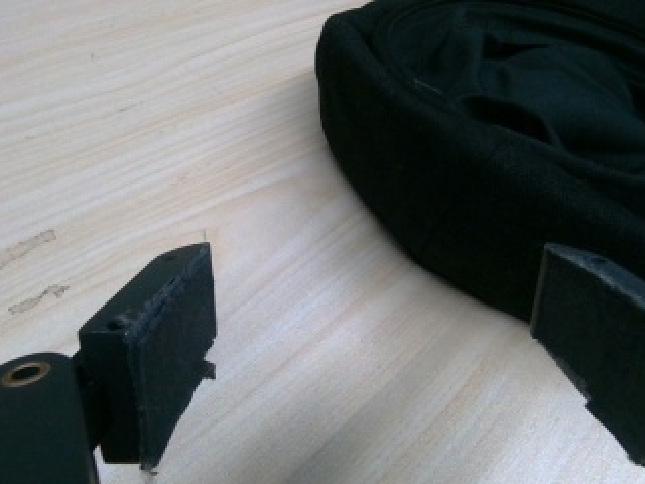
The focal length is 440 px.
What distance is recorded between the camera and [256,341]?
158mm

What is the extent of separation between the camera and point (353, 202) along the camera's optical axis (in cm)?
20.3

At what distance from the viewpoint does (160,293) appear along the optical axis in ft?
0.248

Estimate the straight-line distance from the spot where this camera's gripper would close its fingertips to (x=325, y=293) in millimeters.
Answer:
62

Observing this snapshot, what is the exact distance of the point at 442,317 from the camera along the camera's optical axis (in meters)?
0.170

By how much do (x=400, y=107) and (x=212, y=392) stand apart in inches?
4.67

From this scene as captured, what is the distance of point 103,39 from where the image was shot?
10.42 inches

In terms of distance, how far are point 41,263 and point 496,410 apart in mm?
176

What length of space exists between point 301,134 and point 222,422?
146 millimetres

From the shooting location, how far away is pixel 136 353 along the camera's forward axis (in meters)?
0.066

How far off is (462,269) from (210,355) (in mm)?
99

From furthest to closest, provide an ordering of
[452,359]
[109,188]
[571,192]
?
[109,188] > [452,359] > [571,192]

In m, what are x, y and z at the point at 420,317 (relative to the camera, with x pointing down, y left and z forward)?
(0.030, -0.038, 0.170)

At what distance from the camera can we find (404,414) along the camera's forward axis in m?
0.146

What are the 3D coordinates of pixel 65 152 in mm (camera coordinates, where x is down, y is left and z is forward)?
(-42, 119, 206)

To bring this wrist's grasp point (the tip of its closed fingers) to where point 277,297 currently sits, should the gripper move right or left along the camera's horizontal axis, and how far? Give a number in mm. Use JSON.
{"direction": "left", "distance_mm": 31}

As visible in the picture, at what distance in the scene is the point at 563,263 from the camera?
3.35 inches

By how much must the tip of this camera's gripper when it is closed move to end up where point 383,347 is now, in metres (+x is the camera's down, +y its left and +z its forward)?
(0.031, -0.009, 0.047)

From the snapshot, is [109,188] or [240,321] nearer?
[240,321]

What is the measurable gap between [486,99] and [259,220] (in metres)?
0.108

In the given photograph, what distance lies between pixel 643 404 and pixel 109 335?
0.269 ft

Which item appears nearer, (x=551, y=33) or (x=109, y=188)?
(x=109, y=188)

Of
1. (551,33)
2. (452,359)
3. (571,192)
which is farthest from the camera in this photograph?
(551,33)

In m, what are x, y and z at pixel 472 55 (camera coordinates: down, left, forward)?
(-0.089, -0.072, 0.207)

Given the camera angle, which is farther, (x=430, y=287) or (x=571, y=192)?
(x=430, y=287)

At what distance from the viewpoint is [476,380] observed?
0.156 m

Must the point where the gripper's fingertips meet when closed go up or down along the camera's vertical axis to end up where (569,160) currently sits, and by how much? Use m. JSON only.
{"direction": "up", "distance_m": 0.034}
